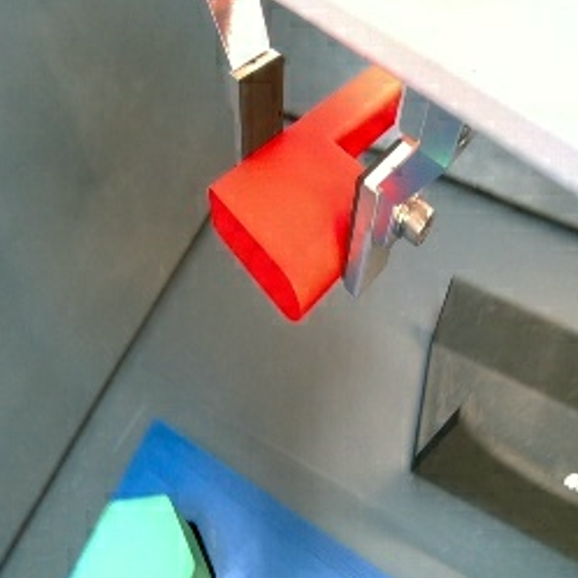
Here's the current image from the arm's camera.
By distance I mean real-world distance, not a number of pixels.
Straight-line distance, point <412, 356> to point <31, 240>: 10.6 in.
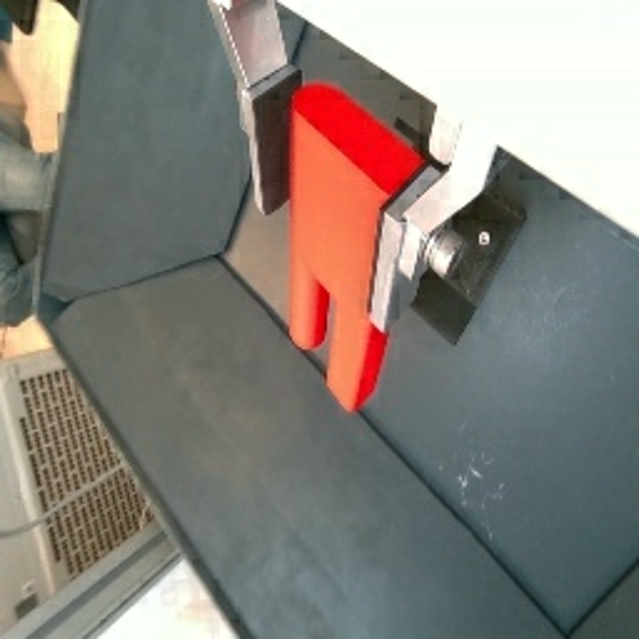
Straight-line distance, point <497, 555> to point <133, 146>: 20.8 in.
